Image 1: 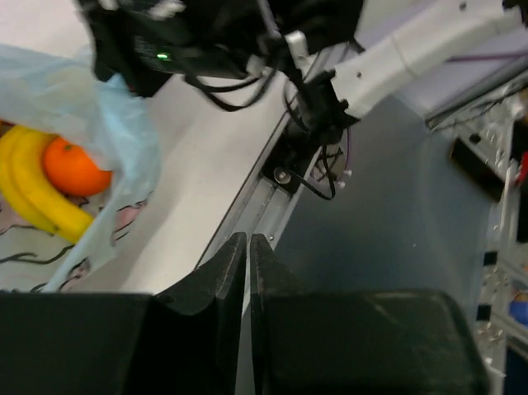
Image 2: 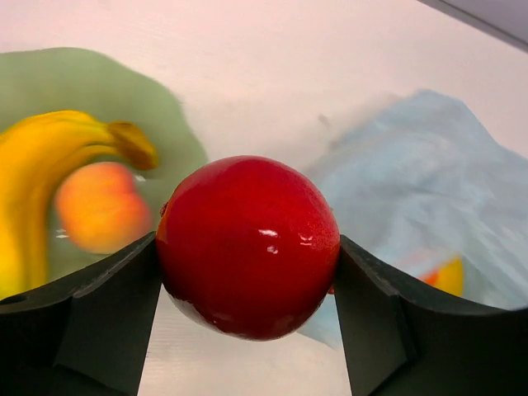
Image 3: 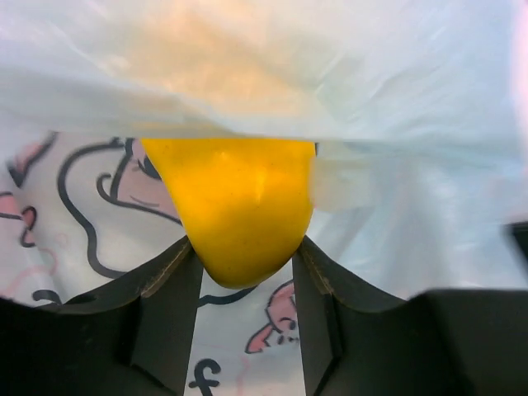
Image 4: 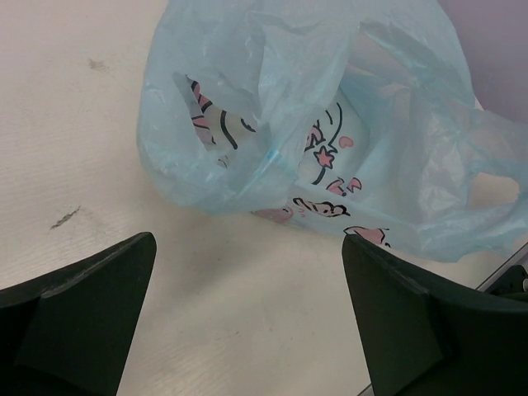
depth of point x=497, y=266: 48.1 centimeters
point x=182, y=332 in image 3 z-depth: 11.0 centimeters
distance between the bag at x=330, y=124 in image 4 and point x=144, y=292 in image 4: 33.6 centimeters
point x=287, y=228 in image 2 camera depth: 10.9 centimeters
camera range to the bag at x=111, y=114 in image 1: 26.1 centimeters
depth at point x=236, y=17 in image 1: 21.3 centimeters
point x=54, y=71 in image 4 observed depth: 32.8 centimeters
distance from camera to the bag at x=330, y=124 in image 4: 41.0 centimeters
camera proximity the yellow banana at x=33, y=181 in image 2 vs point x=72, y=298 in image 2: point x=72, y=298 in image 2
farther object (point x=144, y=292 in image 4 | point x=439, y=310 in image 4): point x=144, y=292 in image 4
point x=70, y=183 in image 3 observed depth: 19.8 centimeters
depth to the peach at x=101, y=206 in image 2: 26.0 centimeters
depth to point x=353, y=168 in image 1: 59.1 centimeters
